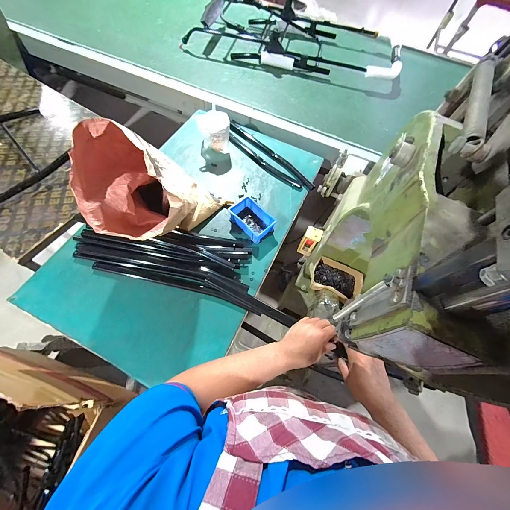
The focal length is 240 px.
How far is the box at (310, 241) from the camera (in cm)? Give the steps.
Edge pixels: (316, 228), (302, 255)
True size ≈ 10.3 cm
Size in pixels = sqrt((316 - 302)^2 + (255 - 228)^2) = 30 px
Depth = focal length * true size / size in pixels = 240 * 10.3 / 30 = 82.4 cm
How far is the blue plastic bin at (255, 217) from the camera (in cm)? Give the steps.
Edge pixels: (236, 204), (269, 236)
True size ≈ 15.6 cm
Size in pixels = sqrt((269 - 236)^2 + (236 - 204)^2) = 46 px
Depth = focal length * true size / size in pixels = 240 * 15.6 / 46 = 81.4 cm
